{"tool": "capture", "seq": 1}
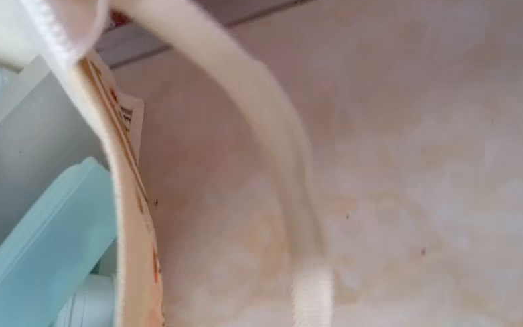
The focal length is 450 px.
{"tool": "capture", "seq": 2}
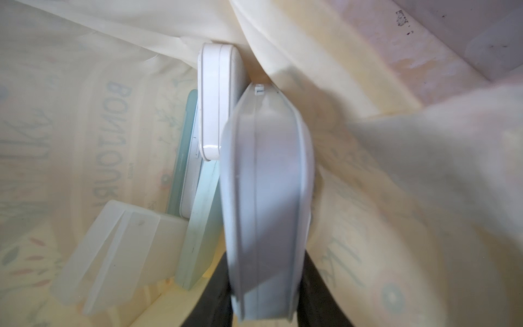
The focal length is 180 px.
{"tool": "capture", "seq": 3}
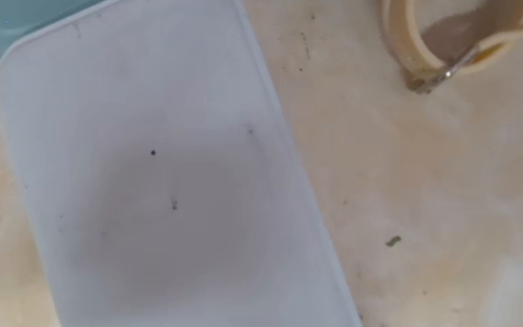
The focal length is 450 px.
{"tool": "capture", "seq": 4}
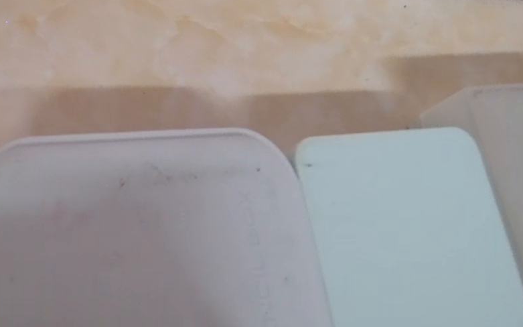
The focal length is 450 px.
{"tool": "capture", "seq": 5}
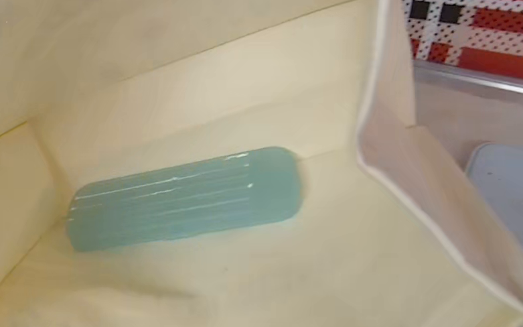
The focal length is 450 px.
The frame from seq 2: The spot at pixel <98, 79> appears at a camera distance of 184 mm.
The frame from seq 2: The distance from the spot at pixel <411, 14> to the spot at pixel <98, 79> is 359 mm.
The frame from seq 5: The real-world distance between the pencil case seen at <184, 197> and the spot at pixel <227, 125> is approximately 60 mm.
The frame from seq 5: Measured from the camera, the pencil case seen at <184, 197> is 336 mm away.
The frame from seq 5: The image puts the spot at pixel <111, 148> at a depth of 347 mm.
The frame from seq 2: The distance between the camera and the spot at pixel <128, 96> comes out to 204 mm.
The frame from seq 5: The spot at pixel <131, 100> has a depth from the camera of 336 mm.
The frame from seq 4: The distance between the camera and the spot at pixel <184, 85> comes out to 163 mm.
